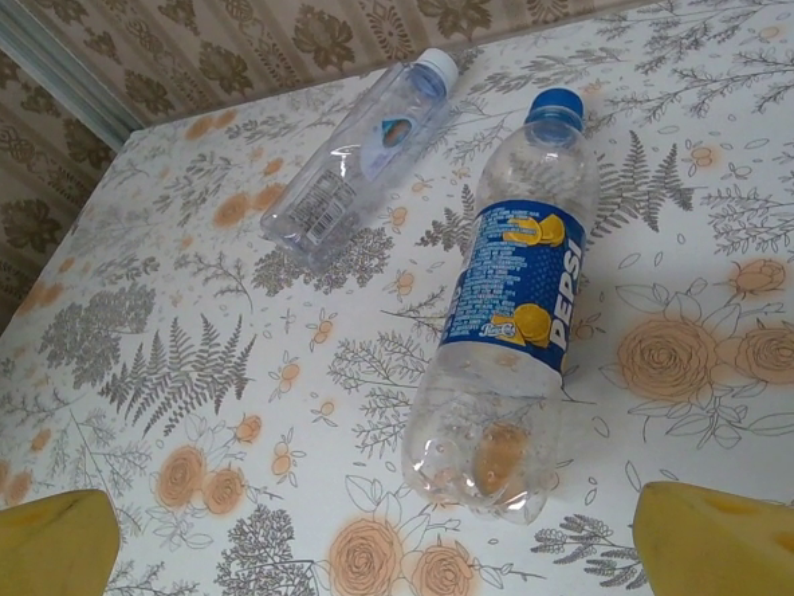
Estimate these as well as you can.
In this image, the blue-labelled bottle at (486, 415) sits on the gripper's right.
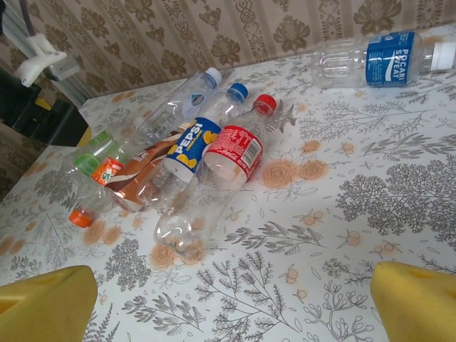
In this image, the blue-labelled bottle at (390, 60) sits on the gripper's right.
